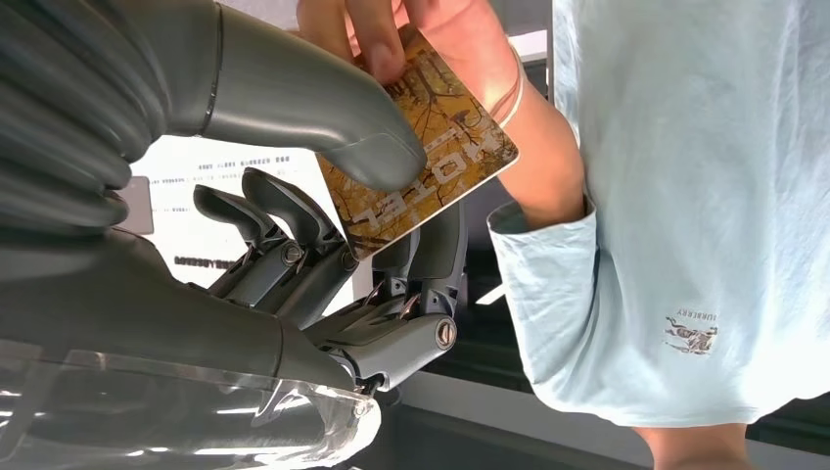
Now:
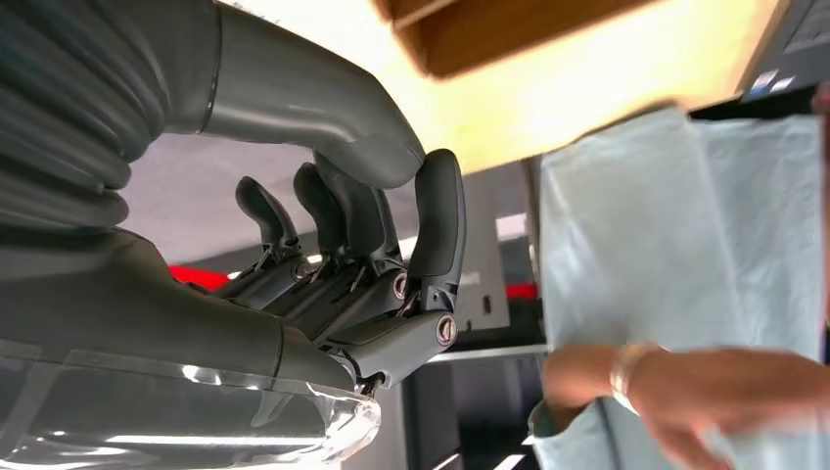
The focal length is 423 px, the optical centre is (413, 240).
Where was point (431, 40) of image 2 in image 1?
out of view
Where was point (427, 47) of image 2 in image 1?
out of view
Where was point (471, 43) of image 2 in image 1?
out of view
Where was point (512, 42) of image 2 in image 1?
out of view
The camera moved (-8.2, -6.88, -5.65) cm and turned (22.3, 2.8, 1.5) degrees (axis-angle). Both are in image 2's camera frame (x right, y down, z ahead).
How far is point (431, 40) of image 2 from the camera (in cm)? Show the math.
Same point in image 1: out of view, so can't triangulate
Estimated depth ≈ 21.9 cm
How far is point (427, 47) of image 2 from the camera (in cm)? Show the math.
Same point in image 1: out of view, so can't triangulate
Estimated depth ≈ 21.8 cm
